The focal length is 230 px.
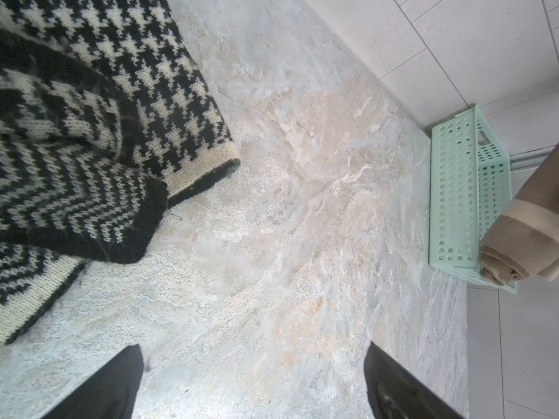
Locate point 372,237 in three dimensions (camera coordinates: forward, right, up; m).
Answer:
(0.399, 0.151, -0.045)

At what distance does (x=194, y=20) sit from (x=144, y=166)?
0.16m

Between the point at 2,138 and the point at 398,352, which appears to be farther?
the point at 398,352

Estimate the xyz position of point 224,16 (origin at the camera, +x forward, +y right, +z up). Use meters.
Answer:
(0.265, -0.062, 0.203)

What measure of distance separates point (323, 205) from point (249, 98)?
16.1 centimetres

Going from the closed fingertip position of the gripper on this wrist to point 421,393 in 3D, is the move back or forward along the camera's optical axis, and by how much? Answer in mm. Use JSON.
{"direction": "back", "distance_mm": 24}

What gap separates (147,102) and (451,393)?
2.411 ft

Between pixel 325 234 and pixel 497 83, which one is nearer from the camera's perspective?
pixel 325 234

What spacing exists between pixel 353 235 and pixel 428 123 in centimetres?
38.1

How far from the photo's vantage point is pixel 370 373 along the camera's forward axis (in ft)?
0.29

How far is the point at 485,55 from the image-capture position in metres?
0.44

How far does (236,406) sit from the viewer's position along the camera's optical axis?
221mm

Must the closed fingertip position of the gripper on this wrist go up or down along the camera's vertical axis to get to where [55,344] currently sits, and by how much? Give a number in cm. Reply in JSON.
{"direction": "down", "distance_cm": 3.4}

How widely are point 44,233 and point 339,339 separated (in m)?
0.33

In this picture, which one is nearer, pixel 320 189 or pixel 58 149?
pixel 58 149

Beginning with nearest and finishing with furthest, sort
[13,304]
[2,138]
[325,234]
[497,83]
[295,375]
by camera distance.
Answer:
[2,138] → [13,304] → [295,375] → [325,234] → [497,83]

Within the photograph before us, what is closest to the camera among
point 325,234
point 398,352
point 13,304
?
point 13,304

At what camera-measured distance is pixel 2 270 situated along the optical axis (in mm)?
125

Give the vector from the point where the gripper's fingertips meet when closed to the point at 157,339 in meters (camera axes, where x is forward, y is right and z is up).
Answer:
(0.092, -0.093, -0.049)

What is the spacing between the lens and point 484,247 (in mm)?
446

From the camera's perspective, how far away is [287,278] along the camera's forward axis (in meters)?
0.28

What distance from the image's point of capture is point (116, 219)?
15.1 cm

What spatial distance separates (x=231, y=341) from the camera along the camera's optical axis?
22.6cm

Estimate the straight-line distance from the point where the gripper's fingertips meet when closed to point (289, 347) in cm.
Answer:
20.3

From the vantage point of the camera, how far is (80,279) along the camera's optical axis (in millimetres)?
158

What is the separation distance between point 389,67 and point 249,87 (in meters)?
0.33

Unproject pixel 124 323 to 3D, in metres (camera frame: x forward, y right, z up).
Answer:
(0.172, -0.123, -0.085)
